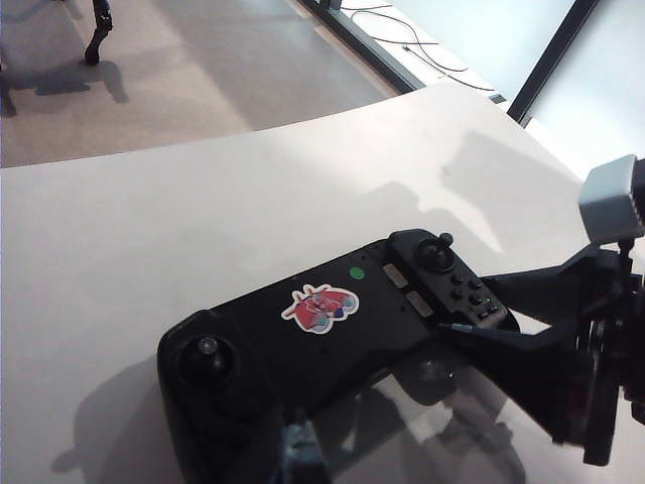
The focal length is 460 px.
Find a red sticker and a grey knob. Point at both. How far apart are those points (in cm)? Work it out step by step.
Red sticker: at (320, 307), depth ≈ 29.3 cm
Grey knob: at (207, 348), depth ≈ 24.3 cm
Gap across the image ≈ 6.1 cm
Depth gap = 29.3 − 24.3 = 5.0 cm
Straight-line distance = √(gap across the image² + depth gap²) = √(6.1² + 5.0²) = 7.9 cm
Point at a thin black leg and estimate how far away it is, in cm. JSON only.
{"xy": [99, 31], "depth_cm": 140.7}
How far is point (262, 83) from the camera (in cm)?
177.7
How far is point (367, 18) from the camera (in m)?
2.266
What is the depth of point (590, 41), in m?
1.251
